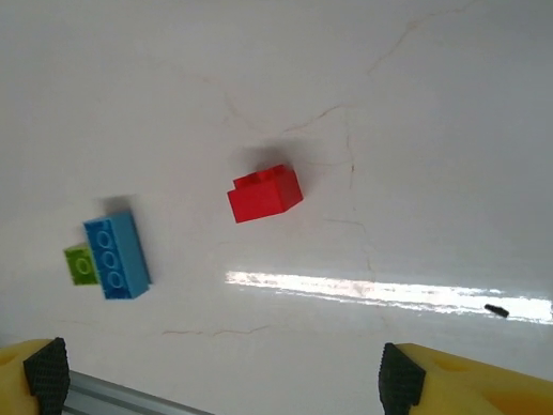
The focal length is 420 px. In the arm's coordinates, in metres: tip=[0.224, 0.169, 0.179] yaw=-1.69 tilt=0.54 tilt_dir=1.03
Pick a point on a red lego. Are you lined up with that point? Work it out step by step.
Red lego: at (264, 194)
Going straight down, the gripper lands at: (366, 205)
Gap right in the picture ≈ -0.049 m
Gap up in the picture ≈ 0.007 m
Picture right, in the arm's axes = (cos(yaw), sin(yaw)) = (cos(-1.69), sin(-1.69)) = (-0.119, -0.993)
Picture up, in the arm's axes = (-sin(yaw), cos(yaw)) = (0.993, -0.119)
Move = gap right × picture right + gap up × picture up = -0.049 × (-0.119, -0.993) + 0.007 × (0.993, -0.119) = (0.013, 0.048) m
New position = tip + move = (0.224, 0.169) + (0.013, 0.048) = (0.237, 0.217) m
Length of the move = √(0.013² + 0.048²) = 0.050 m
Lined up (within 0.02 m)? 0.050 ≥ 0.02, so no
